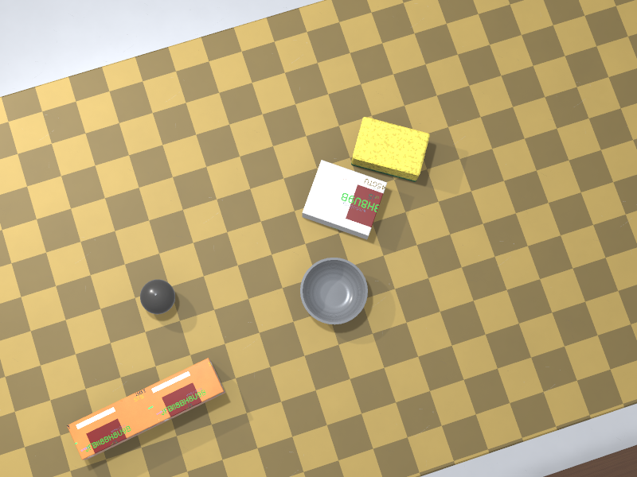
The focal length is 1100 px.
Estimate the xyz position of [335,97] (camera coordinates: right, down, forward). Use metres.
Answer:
(0.022, -0.183, 1.419)

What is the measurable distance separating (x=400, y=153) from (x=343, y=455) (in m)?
0.379

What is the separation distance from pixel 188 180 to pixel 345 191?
20.2cm

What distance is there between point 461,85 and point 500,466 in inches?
41.81

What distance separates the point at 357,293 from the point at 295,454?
0.691 ft

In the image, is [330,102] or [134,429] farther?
[330,102]

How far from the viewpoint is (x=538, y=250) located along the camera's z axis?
138.9cm

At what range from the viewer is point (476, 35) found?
1439mm

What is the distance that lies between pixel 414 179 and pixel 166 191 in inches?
12.36

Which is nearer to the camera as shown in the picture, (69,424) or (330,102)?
(69,424)

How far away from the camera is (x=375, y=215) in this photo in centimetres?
136.3

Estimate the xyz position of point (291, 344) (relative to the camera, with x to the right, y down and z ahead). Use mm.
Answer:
(-34, 132, 1360)

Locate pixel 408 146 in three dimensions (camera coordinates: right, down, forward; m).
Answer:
(0.113, -0.115, 1.369)

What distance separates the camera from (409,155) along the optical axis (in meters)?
1.367

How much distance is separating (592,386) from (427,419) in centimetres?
20.8

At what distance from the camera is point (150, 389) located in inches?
51.56

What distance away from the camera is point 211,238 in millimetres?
1381

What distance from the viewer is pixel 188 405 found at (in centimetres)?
130.7

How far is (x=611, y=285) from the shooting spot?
4.539ft

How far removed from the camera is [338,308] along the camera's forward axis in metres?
1.365

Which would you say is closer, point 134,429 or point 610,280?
point 134,429
